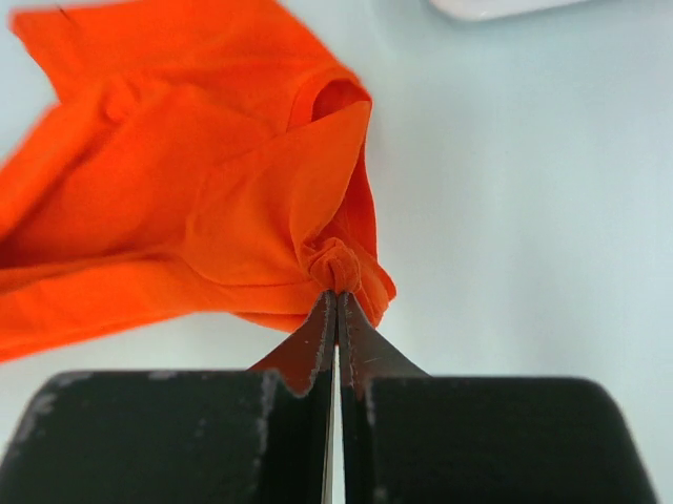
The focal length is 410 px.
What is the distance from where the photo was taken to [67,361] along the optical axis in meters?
0.383

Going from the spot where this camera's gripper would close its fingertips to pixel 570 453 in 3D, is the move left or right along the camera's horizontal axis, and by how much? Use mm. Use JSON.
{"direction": "right", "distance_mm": 19}

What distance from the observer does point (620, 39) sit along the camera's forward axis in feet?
1.060

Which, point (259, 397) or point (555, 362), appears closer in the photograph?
point (259, 397)

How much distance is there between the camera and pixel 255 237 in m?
0.270

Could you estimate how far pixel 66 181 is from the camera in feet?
1.101

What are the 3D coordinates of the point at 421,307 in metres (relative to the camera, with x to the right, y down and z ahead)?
(0.069, 0.045, 0.356)

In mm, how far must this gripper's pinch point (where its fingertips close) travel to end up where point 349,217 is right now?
158

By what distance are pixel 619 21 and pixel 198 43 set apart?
33.6 cm

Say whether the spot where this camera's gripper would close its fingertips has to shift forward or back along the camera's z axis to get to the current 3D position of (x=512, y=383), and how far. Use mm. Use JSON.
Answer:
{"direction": "back", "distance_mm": 115}

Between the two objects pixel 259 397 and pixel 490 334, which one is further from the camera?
pixel 490 334

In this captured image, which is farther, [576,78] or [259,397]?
[576,78]

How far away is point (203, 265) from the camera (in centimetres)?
29.7

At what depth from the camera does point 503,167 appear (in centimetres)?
34.0

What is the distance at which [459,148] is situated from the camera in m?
0.342

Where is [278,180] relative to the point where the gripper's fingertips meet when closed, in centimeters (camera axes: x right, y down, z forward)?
(-4.2, -6.9, 13.4)

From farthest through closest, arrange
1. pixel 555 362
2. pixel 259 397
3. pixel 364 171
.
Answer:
1. pixel 555 362
2. pixel 364 171
3. pixel 259 397

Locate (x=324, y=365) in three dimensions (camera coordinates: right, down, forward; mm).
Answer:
(-3, 23, 84)

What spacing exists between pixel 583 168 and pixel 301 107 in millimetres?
234

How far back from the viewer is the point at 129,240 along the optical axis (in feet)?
1.102

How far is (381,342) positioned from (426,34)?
32.0 centimetres

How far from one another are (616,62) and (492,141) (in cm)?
11.3

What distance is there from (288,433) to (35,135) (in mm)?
392

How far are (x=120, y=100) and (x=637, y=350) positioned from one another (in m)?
0.477

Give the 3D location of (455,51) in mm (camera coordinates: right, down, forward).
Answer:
(94, -167, 335)

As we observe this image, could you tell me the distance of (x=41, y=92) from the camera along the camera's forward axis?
0.370m

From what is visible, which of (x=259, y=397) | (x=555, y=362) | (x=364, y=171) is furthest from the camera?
(x=555, y=362)
